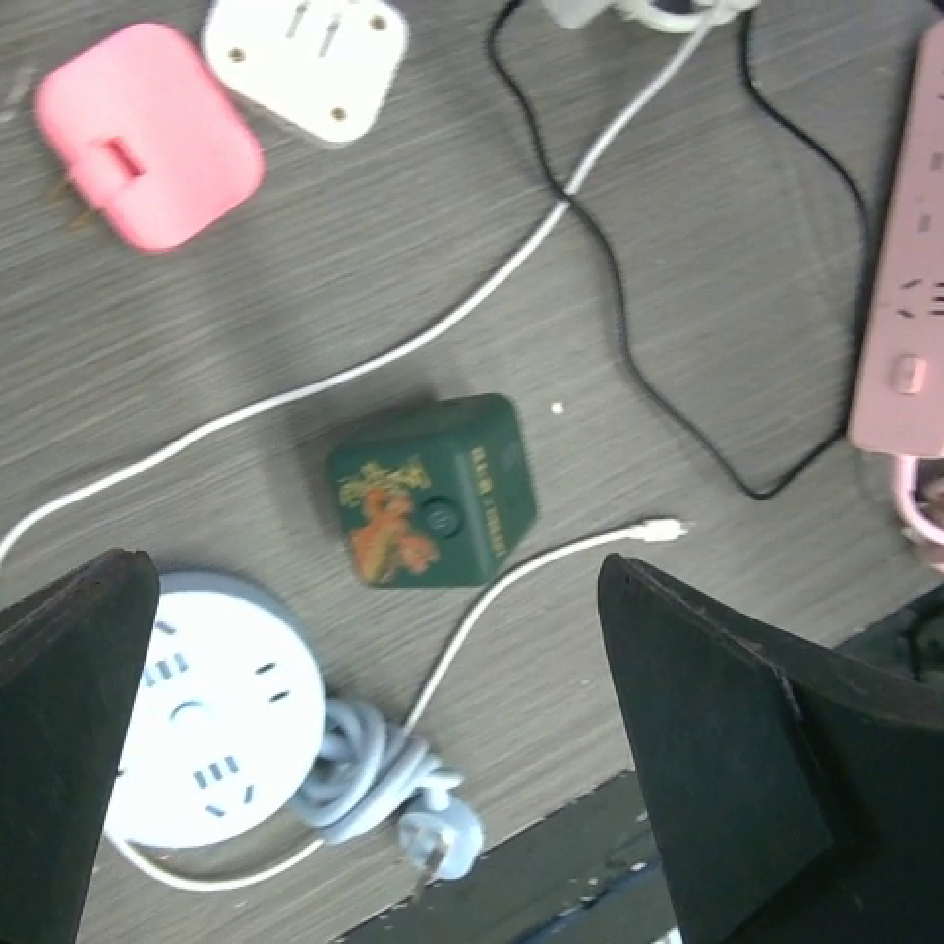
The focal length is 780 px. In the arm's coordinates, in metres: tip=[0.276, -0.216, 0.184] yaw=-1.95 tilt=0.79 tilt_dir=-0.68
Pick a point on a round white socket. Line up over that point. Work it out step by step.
Round white socket: pixel (199, 734)
Going straight down, the gripper lands at: (258, 468)
Offset right in the picture: about -0.028 m
Offset up in the picture: about -0.095 m
Picture right, in the arm's axes = (cos(yaw), sin(yaw)) = (cos(-1.95), sin(-1.95)) = (-0.370, -0.929)
Picture up, in the arm's axes = (-sin(yaw), cos(yaw)) = (0.929, -0.370)
Move = offset right * picture right + offset up * picture up = -0.028 * (-0.370, -0.929) + (-0.095) * (0.929, -0.370) = (-0.078, 0.061) m
New position = tip + move = (0.276, -0.216) + (-0.078, 0.061) = (0.198, -0.155) m
Distance to move = sqrt((-0.078)^2 + 0.061^2) = 0.099 m
Lined up before moving (within 0.02 m)? 0.099 >= 0.02, so no
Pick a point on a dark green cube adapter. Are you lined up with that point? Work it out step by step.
Dark green cube adapter: pixel (431, 494)
Going straight down, the gripper lands at: (258, 468)
Offset right in the picture: about 0.049 m
Offset up in the picture: about -0.002 m
Picture right, in the arm's axes = (cos(yaw), sin(yaw)) = (cos(-1.95), sin(-1.95)) = (-0.370, -0.929)
Picture up, in the arm's axes = (-sin(yaw), cos(yaw)) = (0.929, -0.370)
Move = offset right * picture right + offset up * picture up = 0.049 * (-0.370, -0.929) + (-0.002) * (0.929, -0.370) = (-0.020, -0.045) m
New position = tip + move = (0.276, -0.216) + (-0.020, -0.045) = (0.256, -0.261) m
Distance to move = sqrt((-0.020)^2 + (-0.045)^2) = 0.049 m
Lined up (within 0.02 m)? 0.049 >= 0.02, so no
